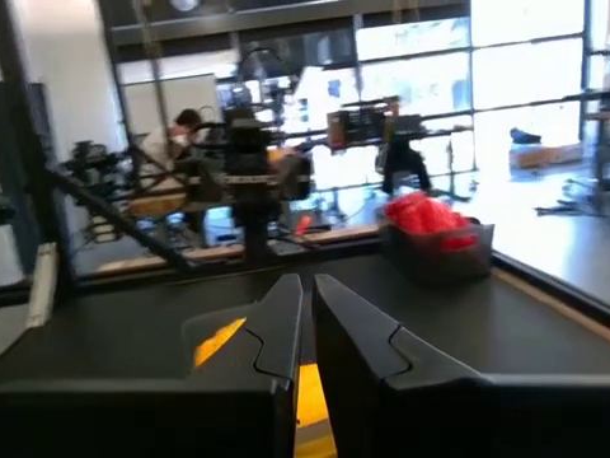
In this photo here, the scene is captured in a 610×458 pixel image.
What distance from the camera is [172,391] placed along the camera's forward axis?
3.5 centimetres

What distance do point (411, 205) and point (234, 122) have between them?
1.003 ft

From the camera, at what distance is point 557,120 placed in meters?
4.483

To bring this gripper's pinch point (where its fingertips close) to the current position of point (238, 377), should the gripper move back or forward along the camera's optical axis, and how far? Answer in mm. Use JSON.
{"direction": "back", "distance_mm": 52}

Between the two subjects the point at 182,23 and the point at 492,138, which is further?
the point at 492,138

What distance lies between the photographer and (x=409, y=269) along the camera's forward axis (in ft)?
2.175

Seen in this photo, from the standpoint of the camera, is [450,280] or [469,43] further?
[469,43]

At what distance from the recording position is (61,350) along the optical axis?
21.61 inches

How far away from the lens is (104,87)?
3.275 m

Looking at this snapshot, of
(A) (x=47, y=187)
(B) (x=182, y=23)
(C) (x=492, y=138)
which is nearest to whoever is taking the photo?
(A) (x=47, y=187)

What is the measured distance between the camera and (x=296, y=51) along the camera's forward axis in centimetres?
408.4

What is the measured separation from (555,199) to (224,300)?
13.881ft

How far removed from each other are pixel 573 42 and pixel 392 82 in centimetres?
186.1

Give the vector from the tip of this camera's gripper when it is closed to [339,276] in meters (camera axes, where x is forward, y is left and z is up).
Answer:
(0.599, -0.055, -0.062)

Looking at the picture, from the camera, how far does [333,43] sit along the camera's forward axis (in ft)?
13.573

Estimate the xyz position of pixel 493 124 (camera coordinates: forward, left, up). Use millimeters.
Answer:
(4430, -1953, 1091)

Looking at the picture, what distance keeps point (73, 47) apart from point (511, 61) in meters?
4.153

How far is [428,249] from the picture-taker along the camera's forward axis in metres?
0.626

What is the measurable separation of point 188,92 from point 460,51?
2843 mm

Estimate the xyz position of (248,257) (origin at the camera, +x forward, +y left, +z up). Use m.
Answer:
(0.777, 0.108, -0.054)

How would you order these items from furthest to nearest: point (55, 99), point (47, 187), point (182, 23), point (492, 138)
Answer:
point (492, 138) → point (182, 23) → point (55, 99) → point (47, 187)

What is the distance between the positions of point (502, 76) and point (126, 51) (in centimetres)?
370.3

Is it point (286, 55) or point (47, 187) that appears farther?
point (286, 55)

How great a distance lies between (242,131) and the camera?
0.594 m

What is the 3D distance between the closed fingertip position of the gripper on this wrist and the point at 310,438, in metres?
0.204

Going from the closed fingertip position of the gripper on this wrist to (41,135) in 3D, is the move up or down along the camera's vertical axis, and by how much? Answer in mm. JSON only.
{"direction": "up", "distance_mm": 188}

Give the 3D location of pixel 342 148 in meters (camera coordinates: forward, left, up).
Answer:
(3.971, -0.348, 0.767)
